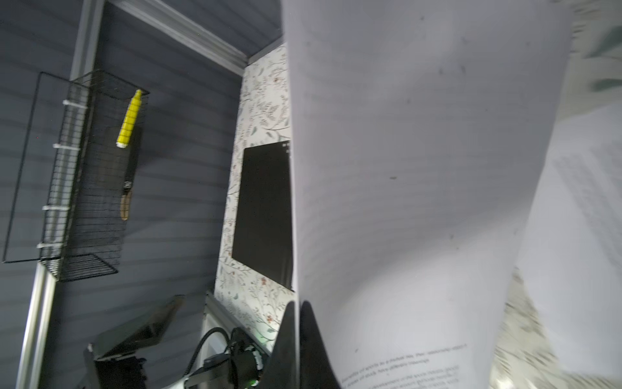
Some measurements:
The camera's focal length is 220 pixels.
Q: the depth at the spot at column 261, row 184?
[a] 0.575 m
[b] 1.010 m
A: [a] 0.575 m
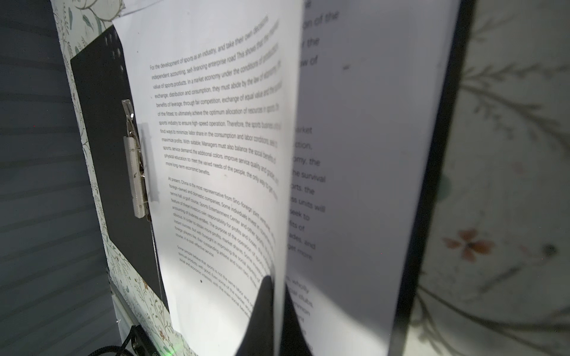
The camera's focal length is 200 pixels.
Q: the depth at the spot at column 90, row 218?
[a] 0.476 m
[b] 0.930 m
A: [a] 0.476 m
